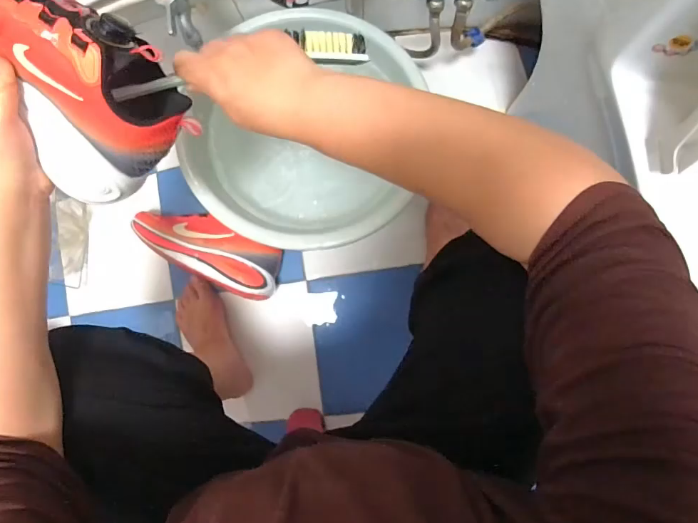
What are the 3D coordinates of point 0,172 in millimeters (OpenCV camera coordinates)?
(-246, -75, 242)

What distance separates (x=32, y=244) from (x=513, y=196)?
1.112 feet

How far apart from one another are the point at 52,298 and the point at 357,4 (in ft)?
2.68

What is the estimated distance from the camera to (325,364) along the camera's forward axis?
2.402 ft

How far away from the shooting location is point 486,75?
76.5 cm

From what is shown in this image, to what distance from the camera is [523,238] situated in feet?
0.86

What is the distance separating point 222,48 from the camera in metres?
0.31

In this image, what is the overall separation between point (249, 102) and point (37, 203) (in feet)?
0.59

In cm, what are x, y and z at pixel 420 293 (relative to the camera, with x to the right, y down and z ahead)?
(7.4, 3.1, 44.6)

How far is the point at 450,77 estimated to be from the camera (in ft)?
2.51

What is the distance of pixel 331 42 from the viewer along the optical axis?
35.1cm

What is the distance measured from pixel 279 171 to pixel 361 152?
0.48 m

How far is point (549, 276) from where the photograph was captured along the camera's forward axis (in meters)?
0.24

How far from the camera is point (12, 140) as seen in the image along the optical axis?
0.796 feet

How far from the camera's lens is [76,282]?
0.73 meters

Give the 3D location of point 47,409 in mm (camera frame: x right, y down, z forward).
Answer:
(-227, 112, 264)
